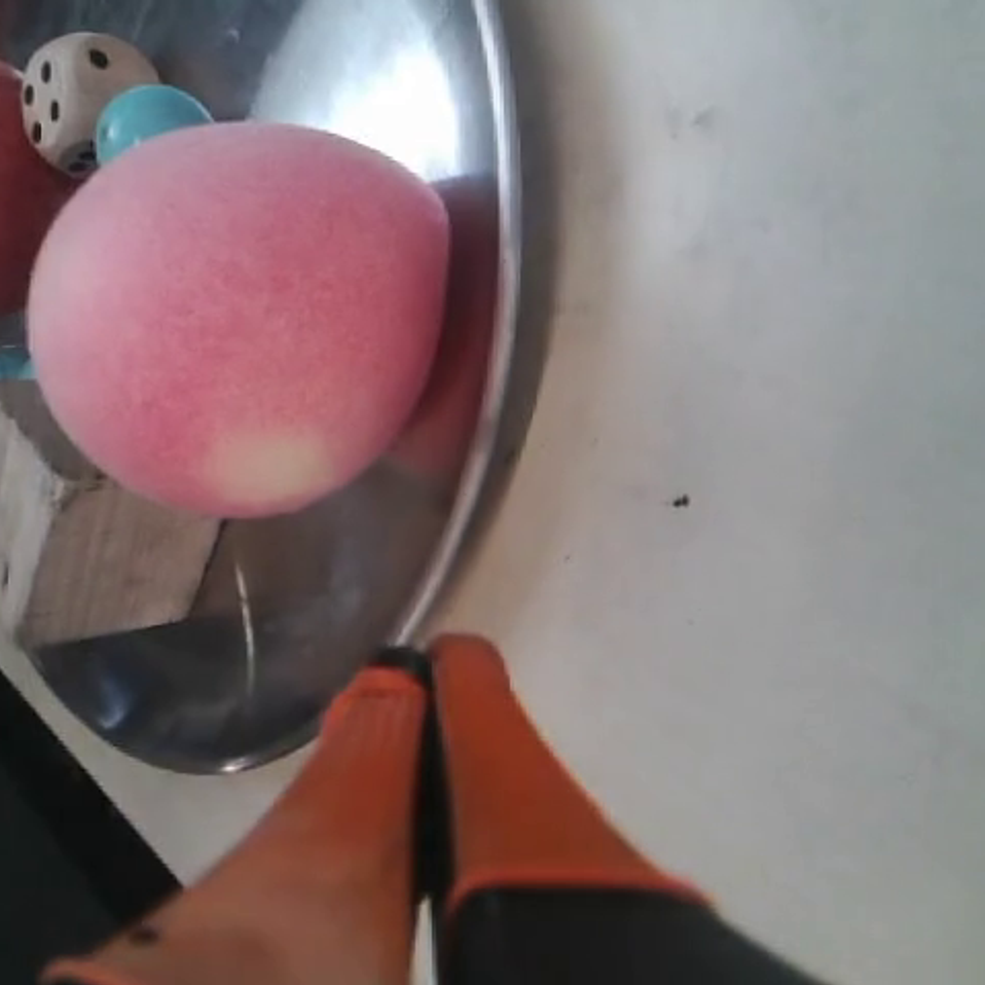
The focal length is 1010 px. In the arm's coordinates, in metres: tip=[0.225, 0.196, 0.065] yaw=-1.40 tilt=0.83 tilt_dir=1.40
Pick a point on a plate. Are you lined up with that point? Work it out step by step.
Plate: at (221, 689)
Spot straight below the gripper: (771, 606)
Offset right in the image ≈ -0.151 m
Offset up in the image ≈ -0.051 m
Image right, in the arm's axes = (cos(yaw), sin(yaw)) = (cos(-1.40), sin(-1.40)) = (0.170, -0.985)
Image up, in the arm's axes = (-sin(yaw), cos(yaw)) = (0.985, 0.170)
Move = offset right * image right + offset up * image up = -0.151 * (0.170, -0.985) + (-0.051) * (0.985, 0.170) = (-0.076, 0.140) m
New position = tip + move = (0.225, 0.196) + (-0.076, 0.140) = (0.149, 0.336) m
Distance to move = sqrt((-0.076)^2 + 0.140^2) = 0.159 m
Lined up (within 0.02 m)? 0.159 >= 0.02, so no
